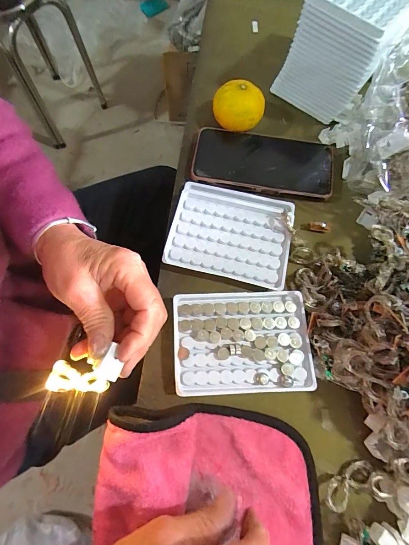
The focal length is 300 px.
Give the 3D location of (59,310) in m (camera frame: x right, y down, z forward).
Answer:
(-0.167, 0.043, 0.339)

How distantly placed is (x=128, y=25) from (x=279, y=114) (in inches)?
53.39

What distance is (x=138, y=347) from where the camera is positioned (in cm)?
23.5

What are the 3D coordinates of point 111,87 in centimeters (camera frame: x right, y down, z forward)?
(-42.0, -83.4, 128.8)

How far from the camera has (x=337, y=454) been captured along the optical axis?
0.947 ft

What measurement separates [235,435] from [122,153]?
124.9 cm

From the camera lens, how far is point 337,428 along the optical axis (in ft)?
0.978

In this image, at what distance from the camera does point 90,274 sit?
242mm

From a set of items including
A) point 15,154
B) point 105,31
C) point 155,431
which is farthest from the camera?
point 105,31

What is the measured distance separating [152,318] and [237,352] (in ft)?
0.315

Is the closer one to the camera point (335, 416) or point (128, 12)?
point (335, 416)

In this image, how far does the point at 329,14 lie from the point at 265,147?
14.7 centimetres

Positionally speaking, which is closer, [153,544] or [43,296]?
[153,544]

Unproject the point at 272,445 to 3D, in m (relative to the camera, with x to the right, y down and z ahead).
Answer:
(0.061, 0.157, 0.285)

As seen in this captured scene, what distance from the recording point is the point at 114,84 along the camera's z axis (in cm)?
128.6

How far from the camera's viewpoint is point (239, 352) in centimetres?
28.9

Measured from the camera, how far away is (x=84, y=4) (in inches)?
46.96

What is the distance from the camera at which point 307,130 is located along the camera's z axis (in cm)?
39.7

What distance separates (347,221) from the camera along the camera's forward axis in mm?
363

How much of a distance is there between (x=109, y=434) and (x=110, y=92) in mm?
1439

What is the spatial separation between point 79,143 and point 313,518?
1.368 meters

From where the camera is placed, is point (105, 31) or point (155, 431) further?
point (105, 31)

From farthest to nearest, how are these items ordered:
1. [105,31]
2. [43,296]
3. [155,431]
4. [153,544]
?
[105,31]
[43,296]
[155,431]
[153,544]
